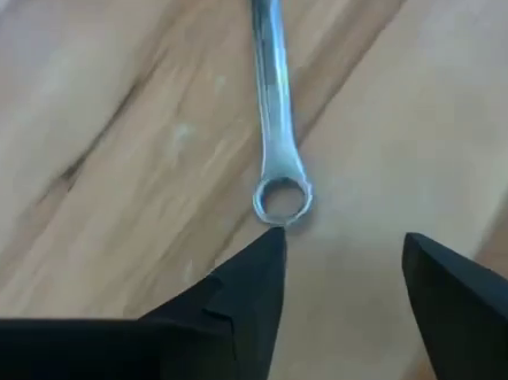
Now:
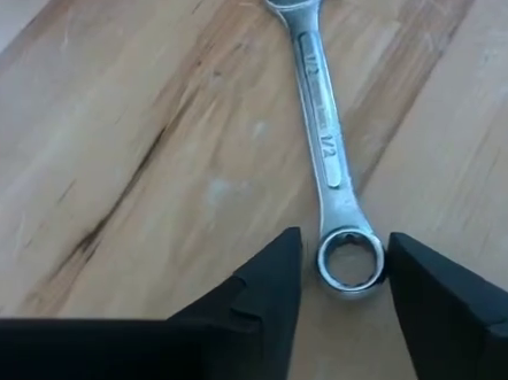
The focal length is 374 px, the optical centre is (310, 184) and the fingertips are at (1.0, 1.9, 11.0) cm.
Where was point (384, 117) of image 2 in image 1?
[331, 75]
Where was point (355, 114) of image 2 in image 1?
[306, 71]
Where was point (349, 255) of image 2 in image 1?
[285, 193]
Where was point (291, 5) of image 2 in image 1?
out of view
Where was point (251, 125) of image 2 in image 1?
[213, 80]
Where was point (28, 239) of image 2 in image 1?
[19, 170]
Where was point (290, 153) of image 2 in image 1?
[245, 103]
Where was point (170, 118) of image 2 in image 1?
[145, 71]
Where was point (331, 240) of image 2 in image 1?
[268, 183]
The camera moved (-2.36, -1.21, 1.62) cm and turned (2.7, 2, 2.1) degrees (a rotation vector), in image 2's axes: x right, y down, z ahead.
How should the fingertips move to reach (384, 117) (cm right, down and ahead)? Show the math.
In image 1: (331, 75)
Lens distortion: small
Corrected for the turn = (331, 75) rotated by (-2.7, -2, -2.1) degrees = (314, 94)
Parallax in x = 314 - 384 = -70 px
Pixels from centre = 314 - 310 = 4 px
Depth = (focal length * move right - pixels from centre * move ahead) / parallax = (374 * (-2.36) - 4 * 1.62) / (-70) = (-882.64 - 6.48) / (-70) = -889.12 / (-70) = 12.7 cm
Right of the camera = (x - centre x) * depth / focal length = (384 - 310) * 12.7 / 374 = 2.5 cm
Down from the camera = (y - centre y) * depth / focal length = (117 - 184) * 12.7 / 374 = -2.3 cm
From the fingertips = (right, down, depth) - fingertips = (2.5, -2.3, 12.7) - (1.0, 1.9, 11.0) = (1.5, -4.2, 1.7) cm
Would the fingertips close on that exact spot? no
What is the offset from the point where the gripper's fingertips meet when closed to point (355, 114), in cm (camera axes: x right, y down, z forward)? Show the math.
In image 1: (306, 71)
Lens distortion: small
Corrected for the turn = (306, 71) rotated by (-2.7, -2, -2.1) degrees = (289, 90)
Parallax in x = 289 - 355 = -66 px
Pixels from centre = 289 - 310 = -21 px
Depth = (focal length * move right - pixels from centre * move ahead) / parallax = (374 * (-2.36) - (-21) * 1.62) / (-66) = (-882.64 - (-34.02)) / (-66) = -848.62 / (-66) = 12.9 cm
Right of the camera = (x - centre x) * depth / focal length = (355 - 310) * 12.9 / 374 = 1.6 cm
Down from the camera = (y - centre y) * depth / focal length = (114 - 184) * 12.9 / 374 = -2.4 cm
From the fingertips = (right, down, depth) - fingertips = (1.6, -2.4, 12.9) - (1.0, 1.9, 11.0) = (0.6, -4.3, 1.9) cm
Would the fingertips close on that exact spot? no
